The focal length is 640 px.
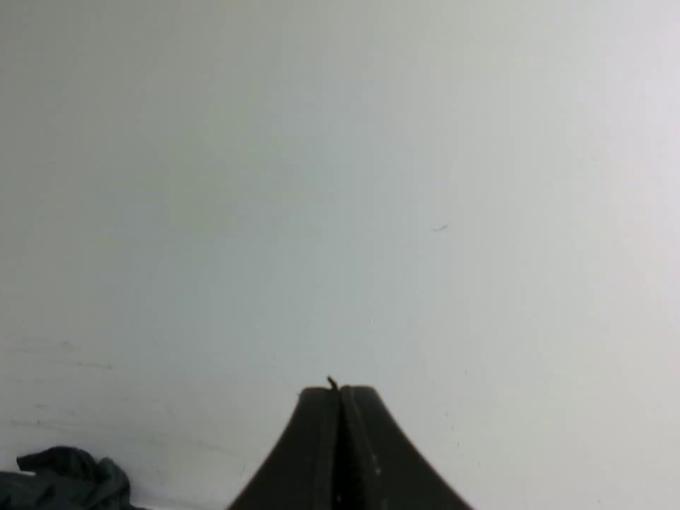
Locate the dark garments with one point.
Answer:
(43, 484)

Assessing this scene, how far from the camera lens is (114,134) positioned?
29.99 inches

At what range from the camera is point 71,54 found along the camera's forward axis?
29.68 inches

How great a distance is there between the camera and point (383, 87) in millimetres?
758

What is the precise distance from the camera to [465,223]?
0.776 m

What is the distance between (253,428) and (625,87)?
1.970 feet

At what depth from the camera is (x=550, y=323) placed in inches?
30.98

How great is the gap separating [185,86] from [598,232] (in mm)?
518

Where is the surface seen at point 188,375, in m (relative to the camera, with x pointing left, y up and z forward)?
(0.188, -0.149, 0.791)

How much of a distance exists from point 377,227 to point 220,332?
232mm

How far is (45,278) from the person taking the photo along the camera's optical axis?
0.778 m

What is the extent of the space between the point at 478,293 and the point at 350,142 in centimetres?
23.9

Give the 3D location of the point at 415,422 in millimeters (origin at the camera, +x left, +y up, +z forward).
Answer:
(-93, -208, 796)

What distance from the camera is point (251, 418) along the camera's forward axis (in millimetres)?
797

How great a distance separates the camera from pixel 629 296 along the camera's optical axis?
78.4 centimetres
